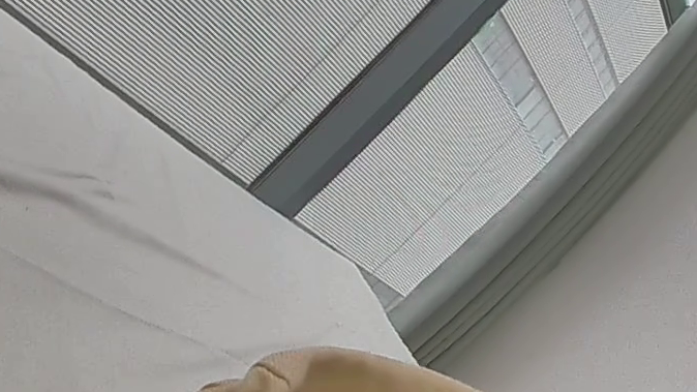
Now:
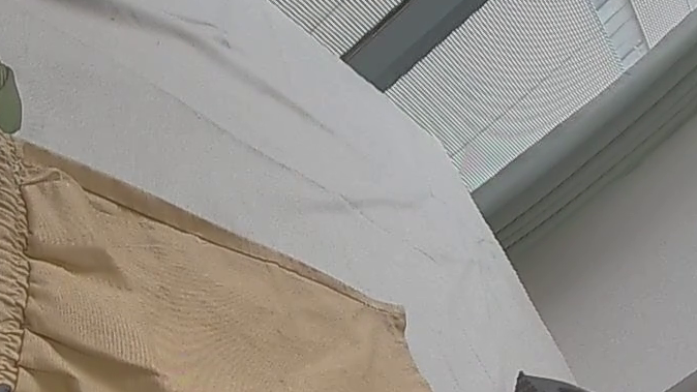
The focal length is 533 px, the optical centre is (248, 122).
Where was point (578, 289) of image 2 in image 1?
[510, 389]
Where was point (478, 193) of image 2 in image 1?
[396, 311]
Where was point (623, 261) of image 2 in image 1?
[550, 361]
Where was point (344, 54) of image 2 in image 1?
[255, 178]
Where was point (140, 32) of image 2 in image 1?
[8, 197]
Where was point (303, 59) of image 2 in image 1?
[199, 198]
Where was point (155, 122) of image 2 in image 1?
[12, 296]
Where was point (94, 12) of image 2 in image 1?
out of view
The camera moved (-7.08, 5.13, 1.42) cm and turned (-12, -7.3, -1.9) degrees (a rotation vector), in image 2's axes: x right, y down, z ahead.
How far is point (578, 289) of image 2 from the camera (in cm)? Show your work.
In image 1: (510, 389)
Lens distortion: too large to triangulate
Depth by eye ~ 170.0 cm
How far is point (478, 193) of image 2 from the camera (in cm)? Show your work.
In image 1: (396, 311)
Lens distortion: too large to triangulate
Depth by eye ~ 179.5 cm
